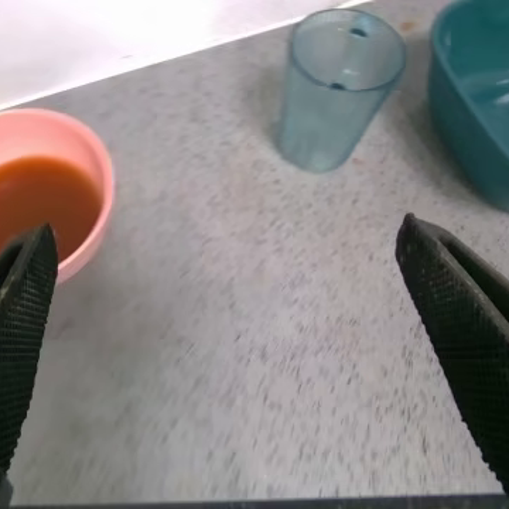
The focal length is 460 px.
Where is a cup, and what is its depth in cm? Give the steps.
Pixel: (348, 48)
Endpoints: (284, 83), (385, 97)
Apparent size = √((385 - 284)² + (97 - 83)²) = 102 px
Real size ≈ 7.1 cm
Depth = focal length · real size / apparent size = 460 · 7.1 / 102 = 32.0 cm
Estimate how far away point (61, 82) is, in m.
0.44
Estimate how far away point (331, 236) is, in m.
0.38
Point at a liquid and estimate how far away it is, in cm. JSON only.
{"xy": [34, 192], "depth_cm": 37.6}
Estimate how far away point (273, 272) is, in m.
0.37
